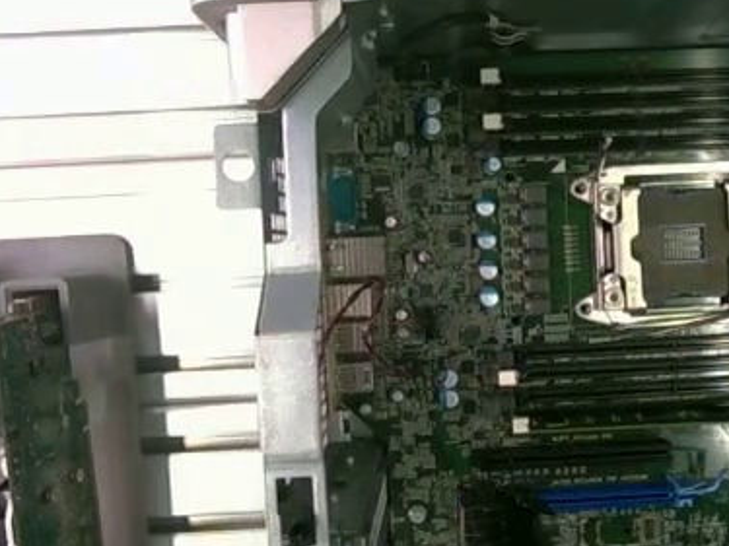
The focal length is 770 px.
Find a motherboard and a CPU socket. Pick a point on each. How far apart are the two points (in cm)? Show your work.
Motherboard: pixel (648, 300), depth ≈ 35.6 cm
CPU socket: pixel (683, 228), depth ≈ 35.6 cm
Gap across the image ≈ 3.7 cm
Depth gap = 35.6 − 35.6 = 0.0 cm
Total distance = √(gap across the image² + depth gap²) = √(3.7² + 0.0²) = 3.7 cm
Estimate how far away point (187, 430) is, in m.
0.374
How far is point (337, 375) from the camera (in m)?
0.337
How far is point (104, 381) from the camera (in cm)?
36.6
